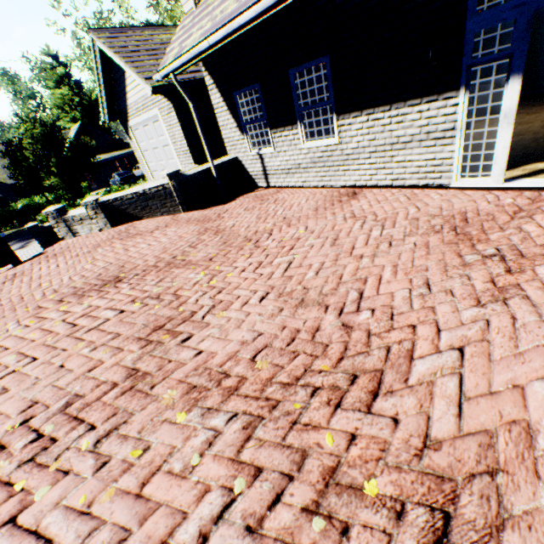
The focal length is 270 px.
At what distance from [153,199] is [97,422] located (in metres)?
6.37

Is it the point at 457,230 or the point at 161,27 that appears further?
the point at 161,27

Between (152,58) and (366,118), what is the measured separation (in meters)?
8.63

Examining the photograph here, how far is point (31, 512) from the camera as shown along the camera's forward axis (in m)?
1.81

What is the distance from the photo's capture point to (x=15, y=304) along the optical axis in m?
4.68

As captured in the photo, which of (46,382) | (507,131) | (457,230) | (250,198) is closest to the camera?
(46,382)

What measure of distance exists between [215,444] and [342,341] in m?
1.36

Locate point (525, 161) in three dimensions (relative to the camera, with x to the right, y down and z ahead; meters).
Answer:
(4.71, -2.04, 5.05)

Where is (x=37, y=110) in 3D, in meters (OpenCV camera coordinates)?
(-57.63, -39.64, 66.94)

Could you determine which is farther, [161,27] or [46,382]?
[161,27]

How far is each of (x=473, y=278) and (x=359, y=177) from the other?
12.9 ft

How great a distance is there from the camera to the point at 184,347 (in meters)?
2.90

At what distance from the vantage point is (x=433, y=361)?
2.17 metres

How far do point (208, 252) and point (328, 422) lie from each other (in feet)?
12.1

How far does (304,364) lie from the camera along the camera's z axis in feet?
7.91

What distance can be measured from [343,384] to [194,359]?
4.77 feet

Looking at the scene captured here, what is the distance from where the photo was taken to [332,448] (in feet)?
5.86

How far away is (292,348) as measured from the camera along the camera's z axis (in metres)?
2.60

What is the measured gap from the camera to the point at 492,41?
10.4 meters

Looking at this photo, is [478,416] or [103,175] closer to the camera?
[478,416]

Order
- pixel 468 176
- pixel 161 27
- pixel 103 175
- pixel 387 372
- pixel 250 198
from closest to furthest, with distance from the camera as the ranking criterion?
pixel 387 372
pixel 468 176
pixel 250 198
pixel 161 27
pixel 103 175

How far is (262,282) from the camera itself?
3727 millimetres

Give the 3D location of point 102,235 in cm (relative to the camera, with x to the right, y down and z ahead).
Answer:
(-458, -100, 735)
